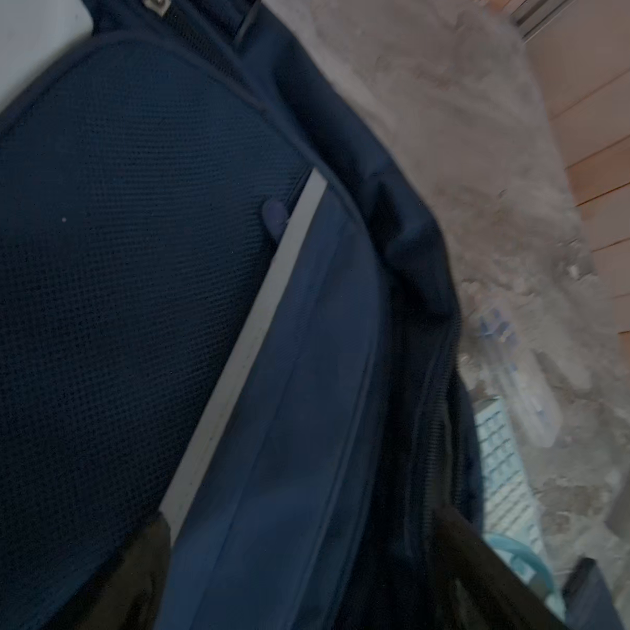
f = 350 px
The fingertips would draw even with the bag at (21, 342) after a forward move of 1.3 in.
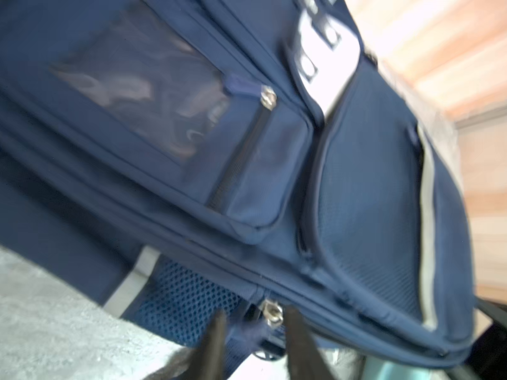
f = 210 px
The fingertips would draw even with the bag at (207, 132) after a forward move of 2.7 in.
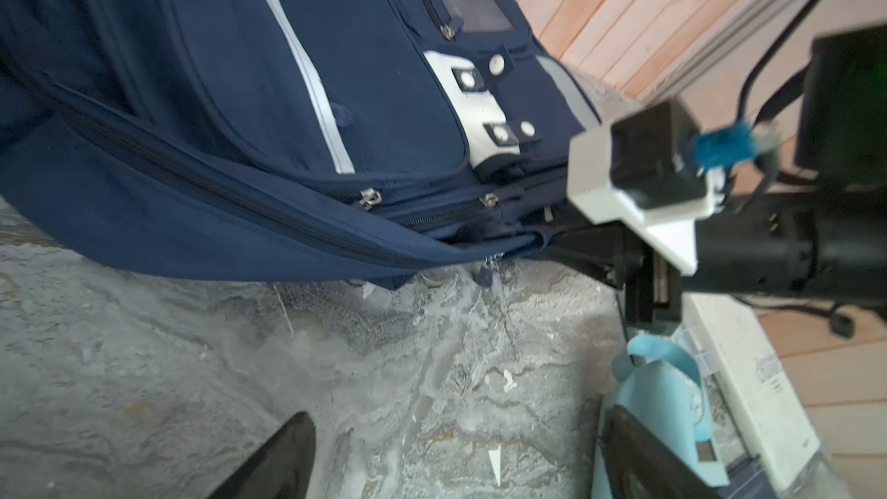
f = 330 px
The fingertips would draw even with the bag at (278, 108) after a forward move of 4.0 in.
